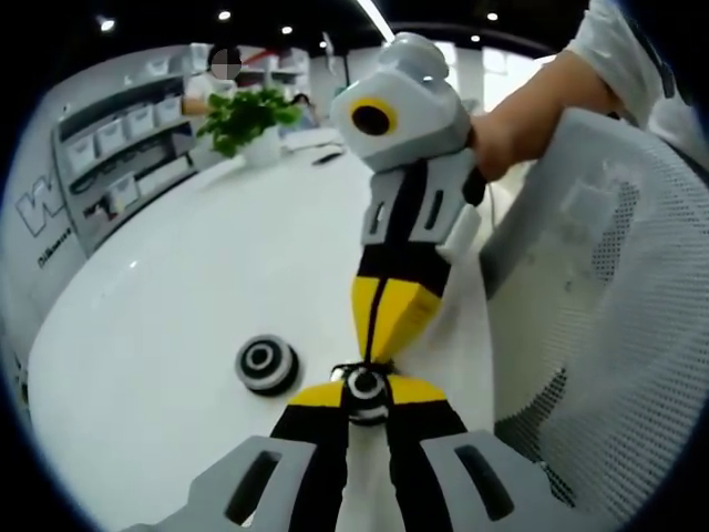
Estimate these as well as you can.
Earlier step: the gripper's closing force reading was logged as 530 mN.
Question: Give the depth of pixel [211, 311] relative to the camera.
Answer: 198 mm

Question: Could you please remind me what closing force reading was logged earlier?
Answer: 530 mN

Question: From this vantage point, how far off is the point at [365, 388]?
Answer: 122 mm

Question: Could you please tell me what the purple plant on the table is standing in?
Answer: The plant is green, in a white pot.

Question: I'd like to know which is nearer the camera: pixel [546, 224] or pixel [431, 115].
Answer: pixel [431, 115]

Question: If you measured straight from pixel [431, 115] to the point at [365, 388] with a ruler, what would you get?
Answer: 154 mm

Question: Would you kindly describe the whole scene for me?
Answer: A gripper with yellow-tipped jaws reaches over a white table, with a small round black and silver object between its tips and a similar one to the left. Another yellow-tipped gripper, held by a person, points at the same spot, and a grey mesh basket stands on the right. In the background there are a green potted plant, shelves with white bins and people.

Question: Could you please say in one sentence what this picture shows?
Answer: It shows two yellow-tipped grippers meeting at a small round object over a white table, beside a grey mesh basket.

